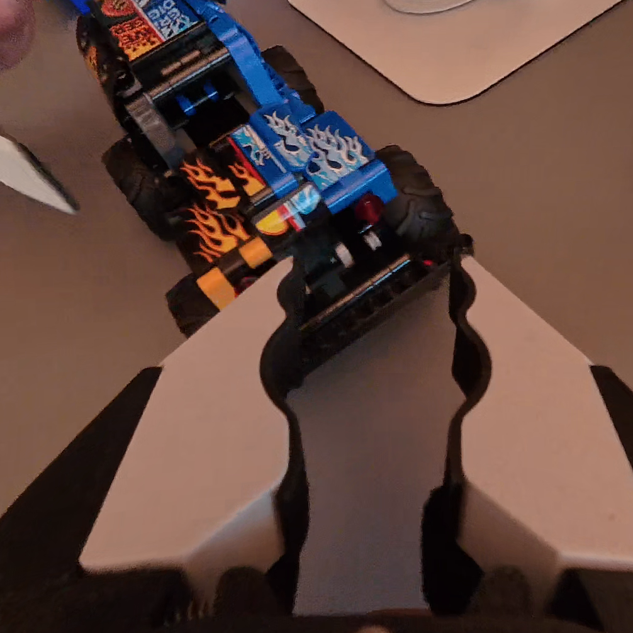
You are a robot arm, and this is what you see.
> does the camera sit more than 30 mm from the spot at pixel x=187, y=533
yes
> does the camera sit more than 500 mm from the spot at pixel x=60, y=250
no
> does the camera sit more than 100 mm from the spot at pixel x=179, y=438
no
